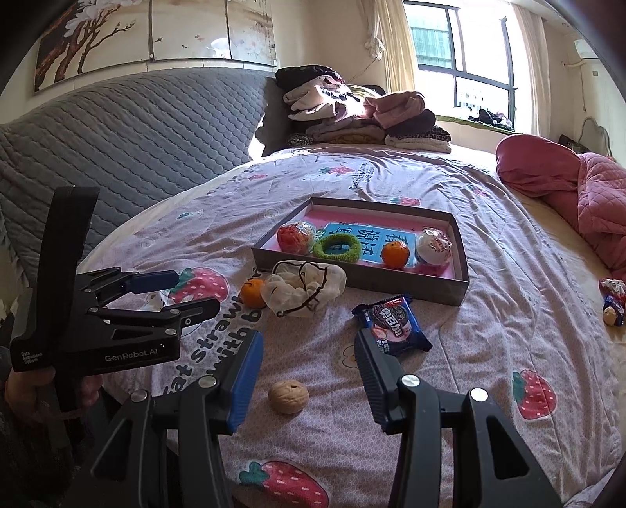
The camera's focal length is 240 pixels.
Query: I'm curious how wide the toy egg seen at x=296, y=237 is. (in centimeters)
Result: 5.6cm.
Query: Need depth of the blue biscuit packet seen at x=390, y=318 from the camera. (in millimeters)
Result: 228mm.
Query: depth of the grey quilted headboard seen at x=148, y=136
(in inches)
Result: 24.0in.
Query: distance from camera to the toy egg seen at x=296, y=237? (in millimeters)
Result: 334mm.
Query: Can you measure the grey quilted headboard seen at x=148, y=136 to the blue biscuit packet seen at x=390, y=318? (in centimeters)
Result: 92.9cm.
